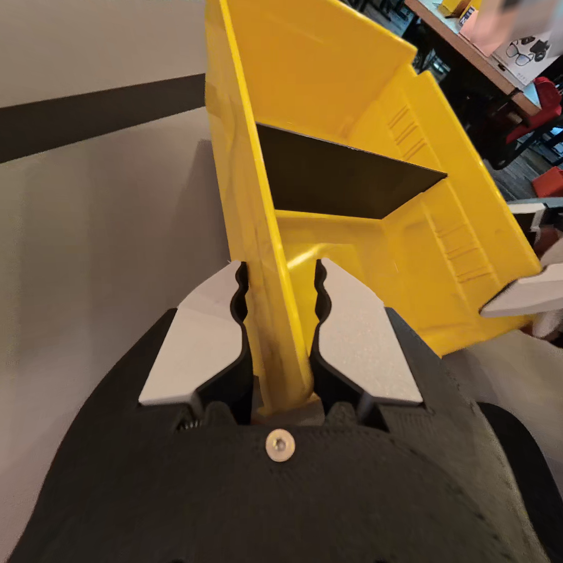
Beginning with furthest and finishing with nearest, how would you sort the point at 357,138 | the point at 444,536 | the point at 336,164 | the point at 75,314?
1. the point at 357,138
2. the point at 336,164
3. the point at 75,314
4. the point at 444,536

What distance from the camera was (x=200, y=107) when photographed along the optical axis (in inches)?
10.38

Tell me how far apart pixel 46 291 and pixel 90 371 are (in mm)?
56

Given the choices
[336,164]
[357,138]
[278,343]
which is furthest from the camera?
[357,138]

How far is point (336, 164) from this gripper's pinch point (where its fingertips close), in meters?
0.091

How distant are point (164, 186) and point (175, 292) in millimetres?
99

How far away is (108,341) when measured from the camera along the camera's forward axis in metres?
0.144

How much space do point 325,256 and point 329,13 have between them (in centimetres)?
19.7

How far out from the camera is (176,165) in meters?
0.218

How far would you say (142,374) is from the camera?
0.220 ft

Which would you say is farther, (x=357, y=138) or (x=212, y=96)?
(x=357, y=138)

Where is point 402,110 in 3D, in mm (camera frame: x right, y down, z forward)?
(124, -174, 241)

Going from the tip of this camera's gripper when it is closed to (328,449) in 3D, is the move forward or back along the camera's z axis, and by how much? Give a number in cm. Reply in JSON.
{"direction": "back", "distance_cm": 9.4}

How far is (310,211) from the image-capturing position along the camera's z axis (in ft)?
0.734

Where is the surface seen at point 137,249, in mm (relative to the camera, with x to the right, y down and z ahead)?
(-105, -23, 173)

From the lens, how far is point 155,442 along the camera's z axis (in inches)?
2.08

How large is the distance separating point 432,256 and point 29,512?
1.010ft

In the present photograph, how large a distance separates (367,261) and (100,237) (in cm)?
22.6

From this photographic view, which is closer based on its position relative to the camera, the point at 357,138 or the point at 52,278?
the point at 52,278

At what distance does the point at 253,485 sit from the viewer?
44mm

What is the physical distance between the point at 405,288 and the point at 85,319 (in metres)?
0.265

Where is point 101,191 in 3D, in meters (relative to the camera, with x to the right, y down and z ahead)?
(-0.138, -0.069, 0.181)

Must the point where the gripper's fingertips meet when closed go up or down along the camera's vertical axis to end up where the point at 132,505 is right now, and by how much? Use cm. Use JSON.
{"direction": "down", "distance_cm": 5.0}

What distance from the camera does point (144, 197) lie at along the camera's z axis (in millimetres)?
192

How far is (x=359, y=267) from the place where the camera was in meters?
0.231

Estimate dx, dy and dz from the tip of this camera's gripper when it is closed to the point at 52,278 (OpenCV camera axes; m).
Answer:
(-0.142, 0.009, 0.003)

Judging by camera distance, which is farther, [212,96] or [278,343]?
[212,96]
